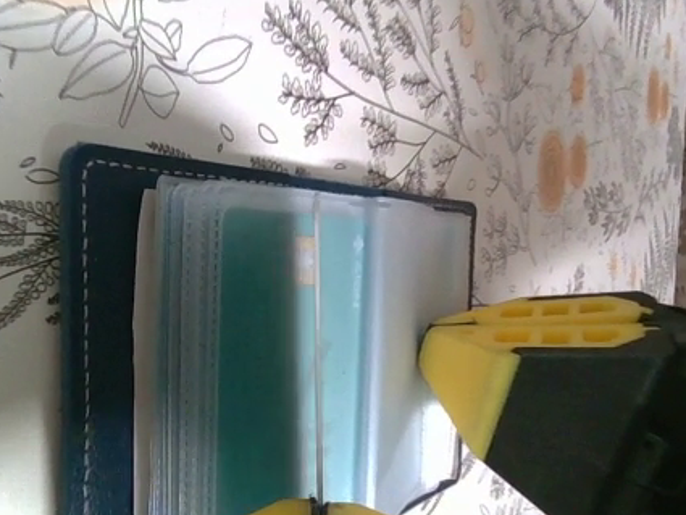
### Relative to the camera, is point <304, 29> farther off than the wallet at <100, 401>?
Yes.

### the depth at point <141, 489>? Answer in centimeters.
11.8 centimeters.

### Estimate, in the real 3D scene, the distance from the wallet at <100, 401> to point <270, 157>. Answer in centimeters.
7.0 centimeters.

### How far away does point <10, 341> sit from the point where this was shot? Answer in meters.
0.102 meters.

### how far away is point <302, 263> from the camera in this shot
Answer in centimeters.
14.2 centimeters.

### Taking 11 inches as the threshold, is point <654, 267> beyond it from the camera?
Yes.

